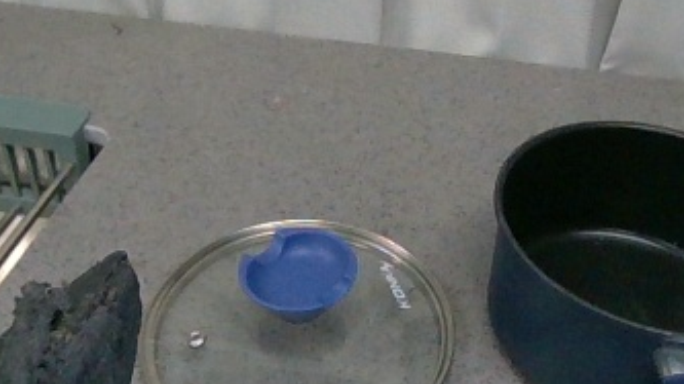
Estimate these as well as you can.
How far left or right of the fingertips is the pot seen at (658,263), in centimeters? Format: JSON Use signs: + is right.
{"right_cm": 15.1}
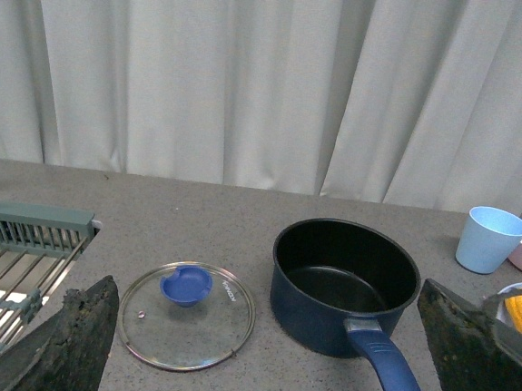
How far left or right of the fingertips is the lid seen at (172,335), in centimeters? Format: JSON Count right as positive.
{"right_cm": -7.9}
